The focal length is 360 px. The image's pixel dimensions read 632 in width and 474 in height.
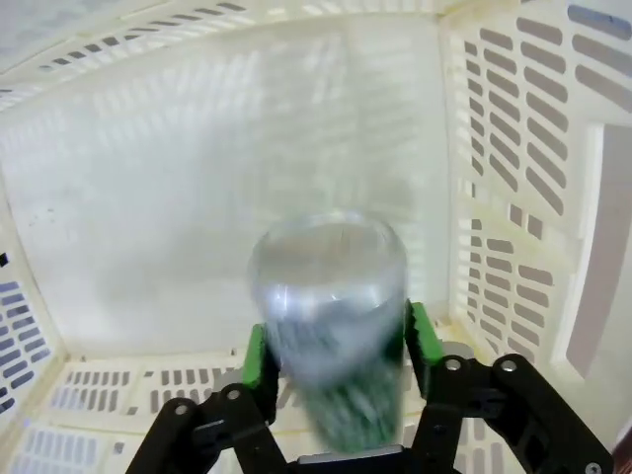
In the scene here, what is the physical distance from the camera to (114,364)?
0.276m

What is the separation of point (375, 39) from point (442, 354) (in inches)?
7.46

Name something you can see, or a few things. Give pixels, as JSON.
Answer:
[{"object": "green can", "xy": [331, 297]}]

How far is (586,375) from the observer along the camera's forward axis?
0.112 metres

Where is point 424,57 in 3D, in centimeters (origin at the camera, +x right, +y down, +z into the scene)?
(7.0, -12.1, 20.6)

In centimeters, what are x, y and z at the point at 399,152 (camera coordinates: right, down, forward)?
(5.5, -6.0, 23.0)

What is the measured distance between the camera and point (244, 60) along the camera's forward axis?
0.204 metres

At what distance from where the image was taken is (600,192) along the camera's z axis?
0.102 metres

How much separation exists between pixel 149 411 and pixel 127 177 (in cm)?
17.1

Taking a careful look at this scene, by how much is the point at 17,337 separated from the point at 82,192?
0.144 metres

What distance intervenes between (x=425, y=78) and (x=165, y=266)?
0.228 metres

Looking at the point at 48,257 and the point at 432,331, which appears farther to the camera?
the point at 48,257

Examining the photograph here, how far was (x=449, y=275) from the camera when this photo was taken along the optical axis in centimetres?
26.5

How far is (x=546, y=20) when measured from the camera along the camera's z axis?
10.1 cm

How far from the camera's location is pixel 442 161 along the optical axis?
232mm

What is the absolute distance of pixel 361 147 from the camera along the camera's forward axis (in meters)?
0.228

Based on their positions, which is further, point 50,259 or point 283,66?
point 50,259

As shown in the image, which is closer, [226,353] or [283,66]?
[283,66]
